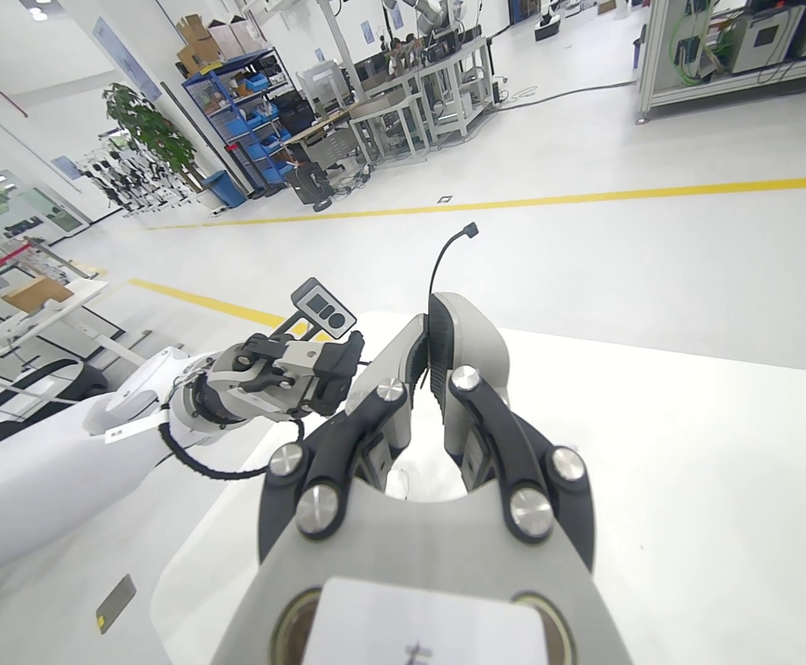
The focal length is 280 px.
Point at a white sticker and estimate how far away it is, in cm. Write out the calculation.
Position in the image: (365, 622)
Endpoints: (314, 621), (540, 621)
Span in the image = 540 - 314 = 226 px
Physical span ~ 3.5 cm
Distance = focal length * physical span / span in the image = 280 * 3.5 / 226 = 4.3 cm
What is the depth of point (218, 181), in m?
4.596
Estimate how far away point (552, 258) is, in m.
1.610
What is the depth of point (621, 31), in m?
4.002
